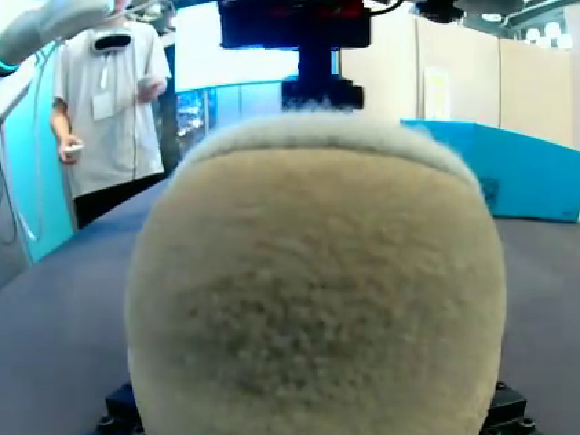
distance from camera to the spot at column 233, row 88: 1.97 metres.
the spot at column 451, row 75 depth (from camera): 1.90 metres.
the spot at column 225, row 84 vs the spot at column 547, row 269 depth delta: 1.54 metres.
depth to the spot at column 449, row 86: 1.93 metres.
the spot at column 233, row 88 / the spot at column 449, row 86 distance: 1.68 metres.
